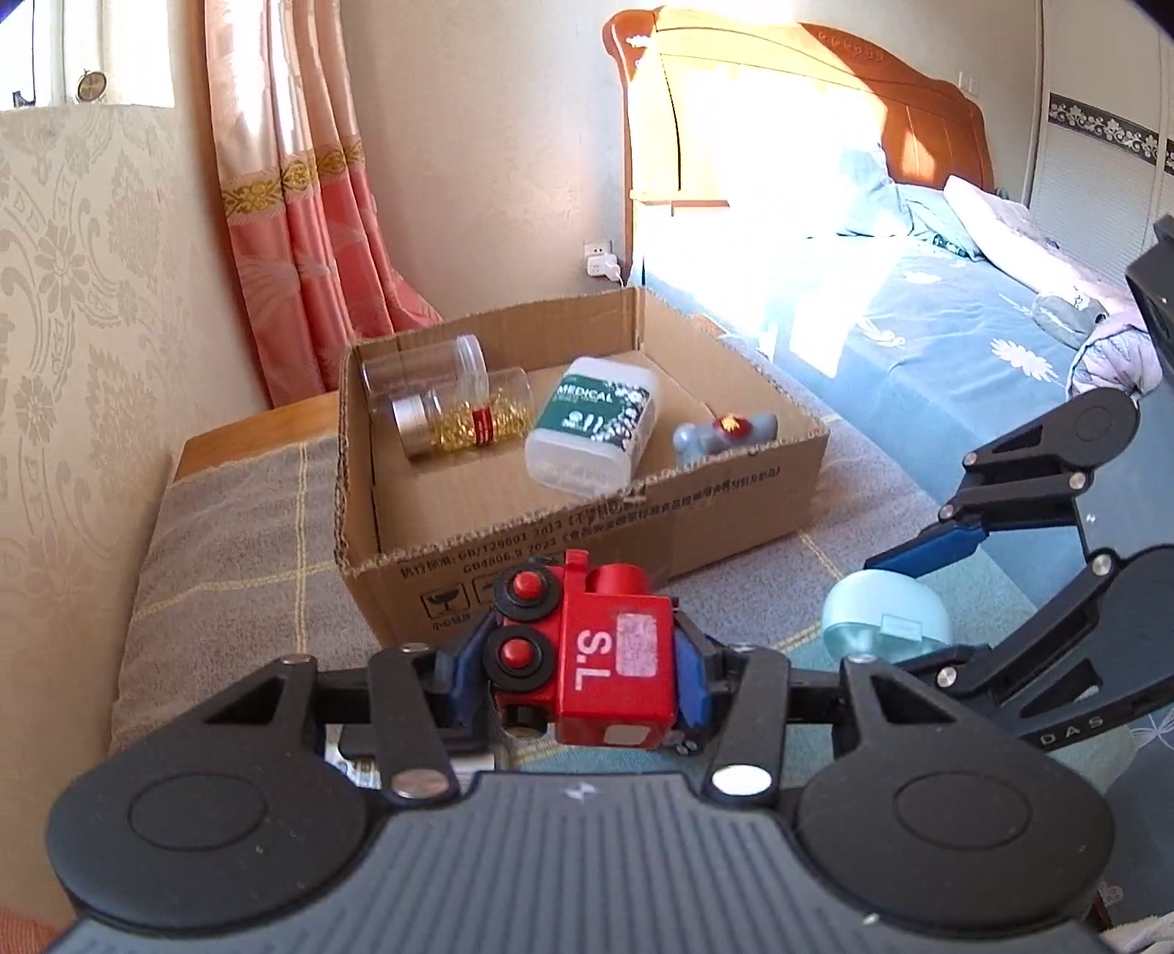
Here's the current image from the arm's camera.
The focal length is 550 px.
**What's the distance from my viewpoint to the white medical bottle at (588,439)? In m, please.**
0.302 metres

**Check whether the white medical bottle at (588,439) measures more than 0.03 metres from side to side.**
Yes

